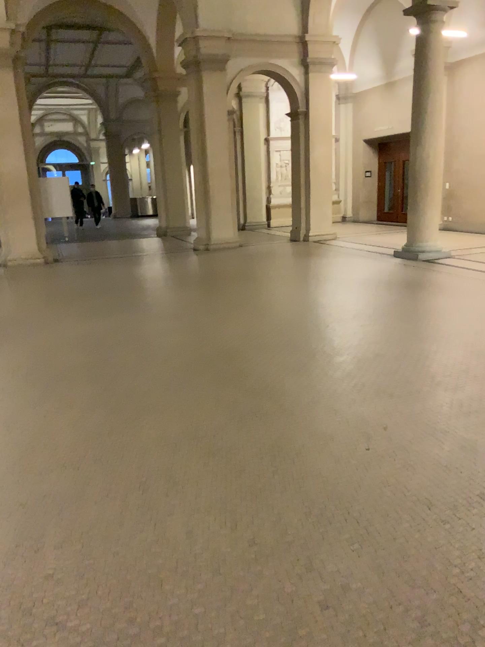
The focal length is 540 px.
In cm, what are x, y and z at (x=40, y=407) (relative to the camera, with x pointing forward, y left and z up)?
(384, 144, -65)

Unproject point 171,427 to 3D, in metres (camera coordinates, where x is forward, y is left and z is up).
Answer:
(3.42, 0.44, -0.71)

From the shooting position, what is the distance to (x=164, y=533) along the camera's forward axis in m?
2.38

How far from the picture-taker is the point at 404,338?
490 cm

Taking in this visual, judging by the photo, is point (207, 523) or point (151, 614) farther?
point (207, 523)

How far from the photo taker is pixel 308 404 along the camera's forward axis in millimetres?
3658

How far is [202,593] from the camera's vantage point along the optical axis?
202cm

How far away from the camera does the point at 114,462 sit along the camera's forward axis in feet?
9.88

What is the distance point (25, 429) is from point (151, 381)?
1.03m

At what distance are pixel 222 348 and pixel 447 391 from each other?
6.58ft

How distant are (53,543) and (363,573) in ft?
4.34

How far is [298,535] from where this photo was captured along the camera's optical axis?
91.7 inches

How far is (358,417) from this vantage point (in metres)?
3.42

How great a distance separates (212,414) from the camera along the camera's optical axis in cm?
359

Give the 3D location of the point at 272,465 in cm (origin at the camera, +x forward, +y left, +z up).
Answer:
(291, -17, -81)

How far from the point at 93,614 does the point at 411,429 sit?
2.06m

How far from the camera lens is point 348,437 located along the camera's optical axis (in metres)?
3.17

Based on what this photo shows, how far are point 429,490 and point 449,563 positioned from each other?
514mm

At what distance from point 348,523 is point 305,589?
0.46 metres
